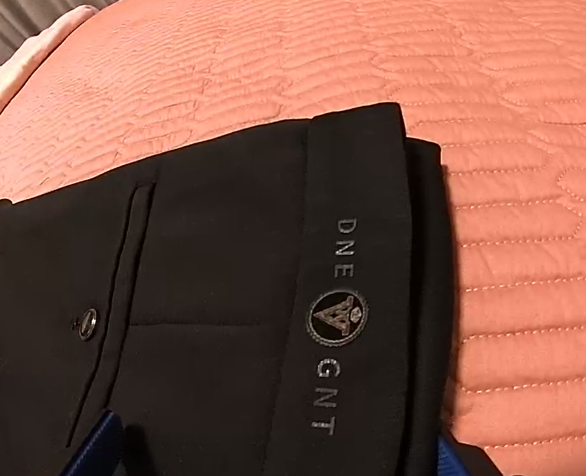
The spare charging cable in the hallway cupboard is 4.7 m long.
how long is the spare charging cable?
4.7 m

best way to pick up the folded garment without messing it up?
Grip all the layers together, lift gently

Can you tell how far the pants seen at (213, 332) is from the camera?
4.7 inches

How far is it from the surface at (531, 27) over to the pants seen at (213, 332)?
12.0 inches

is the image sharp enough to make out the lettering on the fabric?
Yes, the letters are readable, though the picture is a little soft.

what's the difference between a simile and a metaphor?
A simile compares things using 'like' or 'as', while a metaphor says one thing is another.

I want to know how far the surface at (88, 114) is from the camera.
14.4 inches

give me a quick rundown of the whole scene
A folded black garment with a button, a back pocket and a round emblem between printed letters lies on a quilted coral-orange bedspread. Blue gripper tips show at the bottom edge. Something grey with folds is in the top left corner, next to a pale piece of fabric.

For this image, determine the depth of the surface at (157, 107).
11.8 inches

